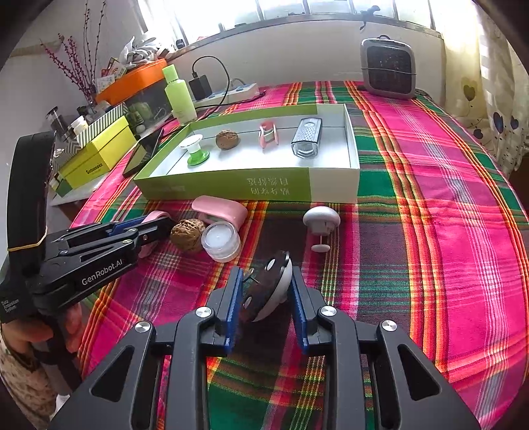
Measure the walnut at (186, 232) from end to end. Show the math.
True span ≈ 2.5 cm
Edge pixels: (184, 251), (189, 219)
Span in pixels = √((189 - 184)² + (251 - 219)²) = 32 px
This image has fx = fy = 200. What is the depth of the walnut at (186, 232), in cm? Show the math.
Distance from the camera = focal length × true span / span in pixels = 200 × 2.5 / 32 = 15.6 cm
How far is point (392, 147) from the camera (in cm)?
19.1
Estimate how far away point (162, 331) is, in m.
0.069
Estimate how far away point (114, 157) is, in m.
0.406
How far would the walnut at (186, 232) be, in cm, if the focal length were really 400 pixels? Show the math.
Distance from the camera = focal length × true span / span in pixels = 400 × 2.5 / 32 = 31.2 cm
